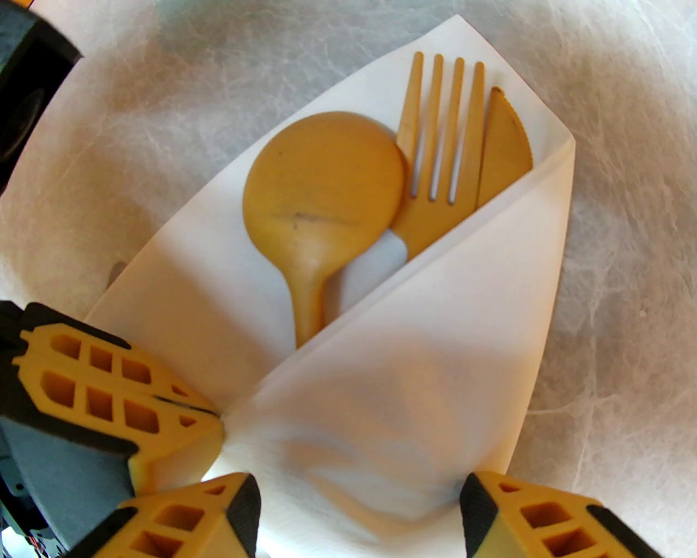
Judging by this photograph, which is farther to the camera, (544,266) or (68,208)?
(68,208)

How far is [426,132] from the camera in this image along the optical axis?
3.36 inches

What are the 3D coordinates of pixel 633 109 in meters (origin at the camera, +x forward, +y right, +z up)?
(0.076, 0.090, 0.061)

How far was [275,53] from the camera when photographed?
0.308ft

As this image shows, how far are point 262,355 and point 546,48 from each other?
0.423 ft

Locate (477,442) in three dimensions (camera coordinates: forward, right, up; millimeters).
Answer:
(87, 33, -38)

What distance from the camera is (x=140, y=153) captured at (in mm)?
105

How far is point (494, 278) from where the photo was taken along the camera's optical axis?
0.084m

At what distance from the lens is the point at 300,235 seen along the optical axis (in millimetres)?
81

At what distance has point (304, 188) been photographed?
81mm

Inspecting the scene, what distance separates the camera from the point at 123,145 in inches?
4.17

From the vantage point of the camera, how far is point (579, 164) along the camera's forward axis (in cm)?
8.2

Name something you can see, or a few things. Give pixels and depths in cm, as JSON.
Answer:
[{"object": "knife", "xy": [503, 147], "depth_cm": 8.2}, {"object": "paper napkin", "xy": [435, 338], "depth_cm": 8.6}, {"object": "table", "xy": [626, 273], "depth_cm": 8.2}]

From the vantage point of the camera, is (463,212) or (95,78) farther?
(95,78)

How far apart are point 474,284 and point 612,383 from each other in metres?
0.056

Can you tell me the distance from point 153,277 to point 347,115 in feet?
0.256

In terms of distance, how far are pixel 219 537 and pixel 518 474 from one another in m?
0.084
